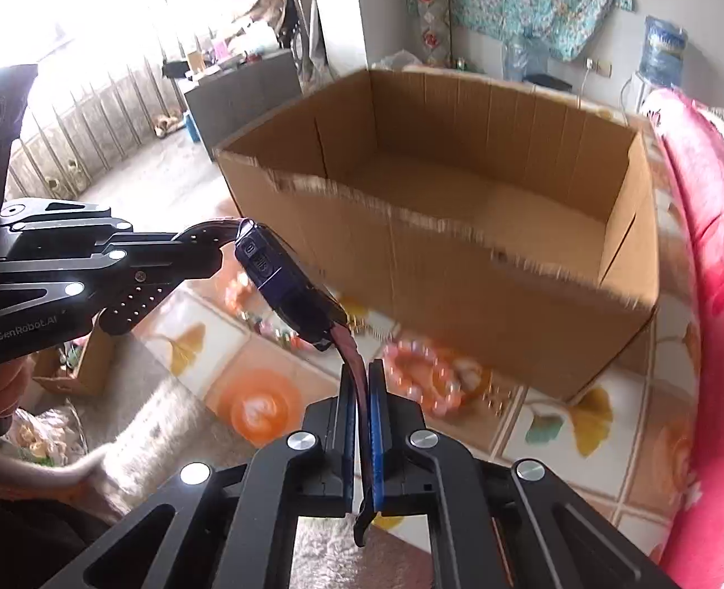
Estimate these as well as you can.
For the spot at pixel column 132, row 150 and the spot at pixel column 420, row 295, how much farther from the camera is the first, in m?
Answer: roughly 1.675 meters
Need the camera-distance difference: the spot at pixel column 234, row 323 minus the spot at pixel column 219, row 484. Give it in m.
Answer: roughly 0.224 meters
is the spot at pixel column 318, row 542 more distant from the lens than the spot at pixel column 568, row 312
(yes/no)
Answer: yes
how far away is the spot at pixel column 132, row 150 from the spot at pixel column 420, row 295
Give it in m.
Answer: roughly 2.579 meters
